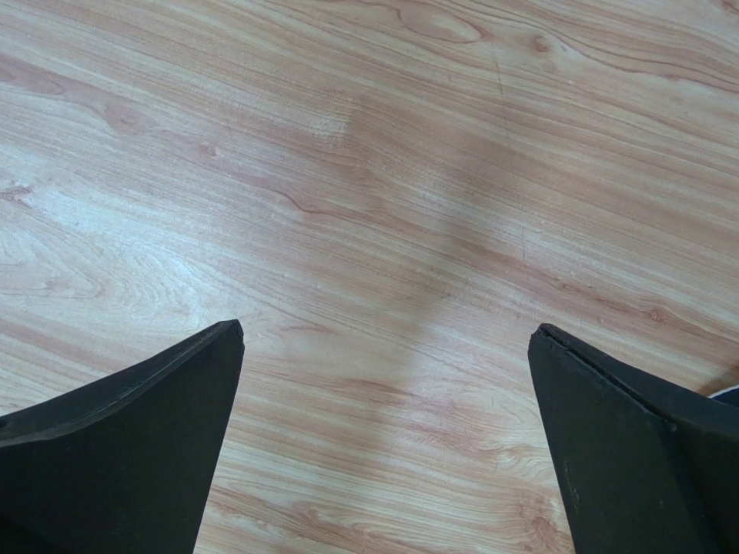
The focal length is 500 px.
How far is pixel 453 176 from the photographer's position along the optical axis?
265mm

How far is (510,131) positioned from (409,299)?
0.346 ft

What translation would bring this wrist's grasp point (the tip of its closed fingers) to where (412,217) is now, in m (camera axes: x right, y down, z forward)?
(0.019, -0.049, 0.121)

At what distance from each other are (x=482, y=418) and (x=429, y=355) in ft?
0.163

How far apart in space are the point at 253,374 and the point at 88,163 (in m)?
0.147

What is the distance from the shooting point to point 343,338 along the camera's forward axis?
0.931 feet

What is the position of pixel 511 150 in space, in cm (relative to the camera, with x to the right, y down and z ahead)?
(7.6, -6.8, 26.2)

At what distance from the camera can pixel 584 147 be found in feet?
0.852

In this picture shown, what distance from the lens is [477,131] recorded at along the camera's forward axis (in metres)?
0.261

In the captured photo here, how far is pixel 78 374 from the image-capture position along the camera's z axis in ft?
0.968

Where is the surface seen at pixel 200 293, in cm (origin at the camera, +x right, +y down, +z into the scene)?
(-9.5, 0.9, 28.3)

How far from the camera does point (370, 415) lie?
0.291 meters

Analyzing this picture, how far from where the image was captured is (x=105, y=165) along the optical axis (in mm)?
274

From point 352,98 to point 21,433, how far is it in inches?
8.92

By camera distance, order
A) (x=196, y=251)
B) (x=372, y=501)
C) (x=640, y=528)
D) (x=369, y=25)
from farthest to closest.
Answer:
(x=372, y=501) > (x=196, y=251) > (x=369, y=25) > (x=640, y=528)

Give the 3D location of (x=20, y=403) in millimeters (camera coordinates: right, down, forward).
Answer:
(-208, 76, 300)

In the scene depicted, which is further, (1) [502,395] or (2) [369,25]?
(1) [502,395]

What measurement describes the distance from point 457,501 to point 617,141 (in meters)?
0.225

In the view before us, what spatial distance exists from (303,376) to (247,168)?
0.121 meters

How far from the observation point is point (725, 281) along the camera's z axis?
0.878ft

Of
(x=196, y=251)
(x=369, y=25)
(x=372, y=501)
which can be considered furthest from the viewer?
(x=372, y=501)

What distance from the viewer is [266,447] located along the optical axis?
0.298 meters

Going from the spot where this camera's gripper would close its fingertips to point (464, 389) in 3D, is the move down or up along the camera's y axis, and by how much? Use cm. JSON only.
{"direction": "down", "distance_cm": 4.8}

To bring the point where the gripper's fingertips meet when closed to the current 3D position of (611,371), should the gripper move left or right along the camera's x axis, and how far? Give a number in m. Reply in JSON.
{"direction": "right", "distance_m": 0.046}

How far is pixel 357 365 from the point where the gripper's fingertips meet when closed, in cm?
14.1

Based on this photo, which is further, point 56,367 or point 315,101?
point 56,367
